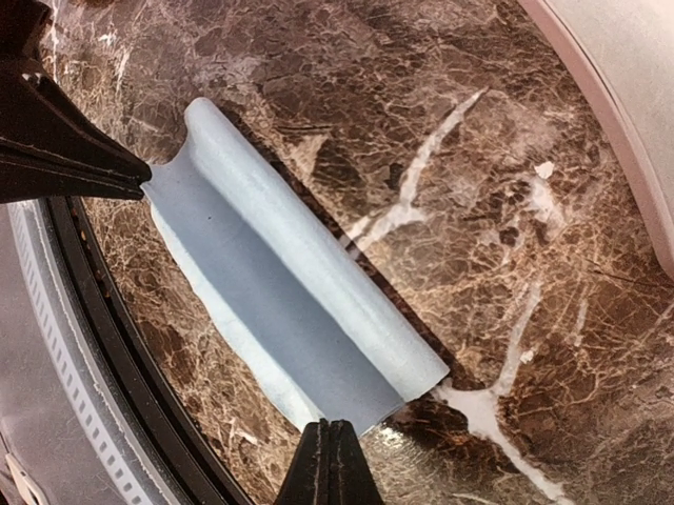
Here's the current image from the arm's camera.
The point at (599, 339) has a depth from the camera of 8.4cm.
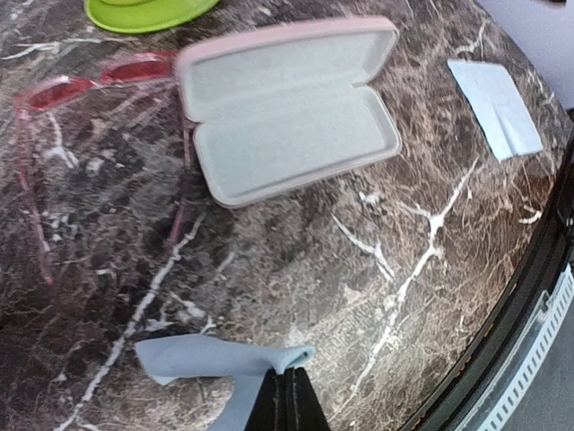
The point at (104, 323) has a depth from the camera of 18.9cm.
